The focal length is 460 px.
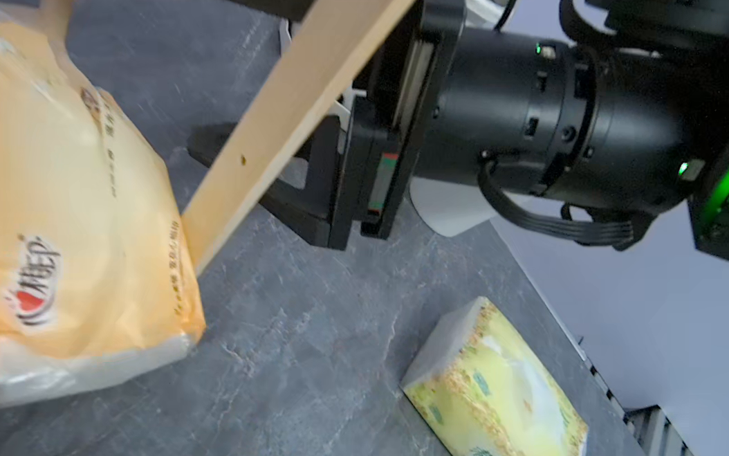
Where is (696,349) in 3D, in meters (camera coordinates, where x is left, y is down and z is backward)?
(-0.352, 0.127, -0.555)

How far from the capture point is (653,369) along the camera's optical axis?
0.580m

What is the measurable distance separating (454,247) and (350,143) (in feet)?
1.009

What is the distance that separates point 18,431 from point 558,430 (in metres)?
0.323

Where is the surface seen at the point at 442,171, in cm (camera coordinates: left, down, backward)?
(-2.8, -2.0, -19.0)

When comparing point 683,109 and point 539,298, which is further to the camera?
point 539,298

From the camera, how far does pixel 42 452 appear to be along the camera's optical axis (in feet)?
0.538

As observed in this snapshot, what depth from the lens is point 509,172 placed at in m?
0.183

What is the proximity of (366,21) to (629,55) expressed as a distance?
111 mm

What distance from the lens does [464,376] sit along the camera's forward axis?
0.295 meters

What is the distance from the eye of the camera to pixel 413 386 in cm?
30.9

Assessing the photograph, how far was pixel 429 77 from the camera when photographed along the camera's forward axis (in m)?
0.157

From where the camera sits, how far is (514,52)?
17.5cm

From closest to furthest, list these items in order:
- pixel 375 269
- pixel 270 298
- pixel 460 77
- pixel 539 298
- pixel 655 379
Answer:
pixel 460 77
pixel 270 298
pixel 375 269
pixel 539 298
pixel 655 379

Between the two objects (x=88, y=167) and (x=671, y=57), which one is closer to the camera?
(x=88, y=167)

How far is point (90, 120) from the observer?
15.6cm

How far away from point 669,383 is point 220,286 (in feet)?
1.789

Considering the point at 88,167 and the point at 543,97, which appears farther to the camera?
the point at 543,97

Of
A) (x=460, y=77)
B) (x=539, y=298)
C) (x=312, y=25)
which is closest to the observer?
(x=312, y=25)

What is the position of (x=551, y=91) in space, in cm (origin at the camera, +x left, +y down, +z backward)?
(-6.2, -4.2, -17.5)

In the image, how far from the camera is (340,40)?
0.399 ft

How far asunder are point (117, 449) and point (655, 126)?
0.238 metres

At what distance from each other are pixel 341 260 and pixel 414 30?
210 millimetres
